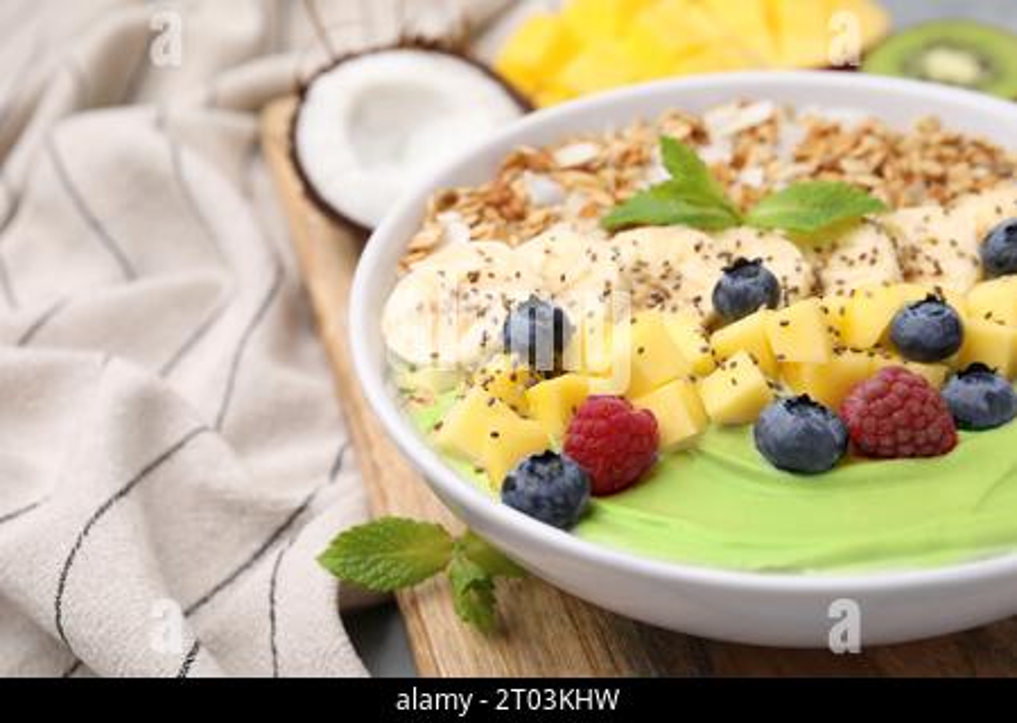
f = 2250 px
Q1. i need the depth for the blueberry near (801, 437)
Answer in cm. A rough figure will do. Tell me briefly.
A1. The blueberry near (801, 437) appears at a camera distance of 40 centimeters.

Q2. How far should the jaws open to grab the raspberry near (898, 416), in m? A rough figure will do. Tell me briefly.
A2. Measured across, the raspberry near (898, 416) comes to 0.02 meters.

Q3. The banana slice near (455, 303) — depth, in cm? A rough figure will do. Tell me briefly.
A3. Relative to the camera, the banana slice near (455, 303) sits at a depth of 46 centimeters.

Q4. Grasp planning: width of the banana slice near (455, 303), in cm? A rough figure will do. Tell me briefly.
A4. The banana slice near (455, 303) measures 3 centimeters across.

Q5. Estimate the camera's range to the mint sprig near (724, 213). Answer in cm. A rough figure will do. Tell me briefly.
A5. The camera sees the mint sprig near (724, 213) at a depth of 48 centimeters.

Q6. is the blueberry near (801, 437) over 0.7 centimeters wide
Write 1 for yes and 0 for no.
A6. 1

